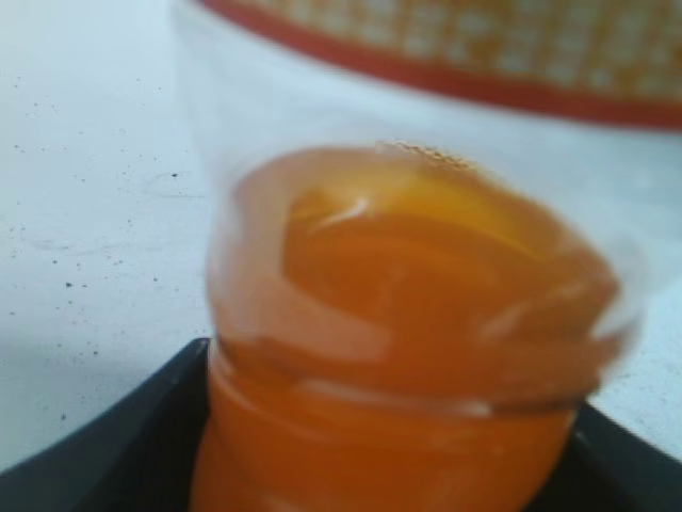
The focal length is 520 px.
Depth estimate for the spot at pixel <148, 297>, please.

8.0 inches.

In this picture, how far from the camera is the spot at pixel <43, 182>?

9.4 inches.

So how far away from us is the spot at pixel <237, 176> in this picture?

10.5 inches.

